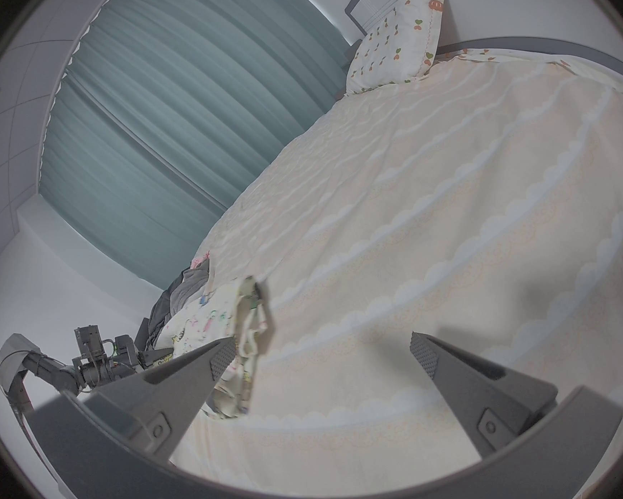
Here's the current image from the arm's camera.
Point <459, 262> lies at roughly 0.118 meters from the camera.
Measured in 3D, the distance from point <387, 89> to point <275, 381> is 0.793 meters.
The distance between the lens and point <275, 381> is 0.173 meters.
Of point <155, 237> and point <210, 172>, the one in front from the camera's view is point <210, 172>.
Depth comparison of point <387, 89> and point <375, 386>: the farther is point <387, 89>.
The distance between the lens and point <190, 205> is 1.521 meters.
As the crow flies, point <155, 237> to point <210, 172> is 0.985 meters.
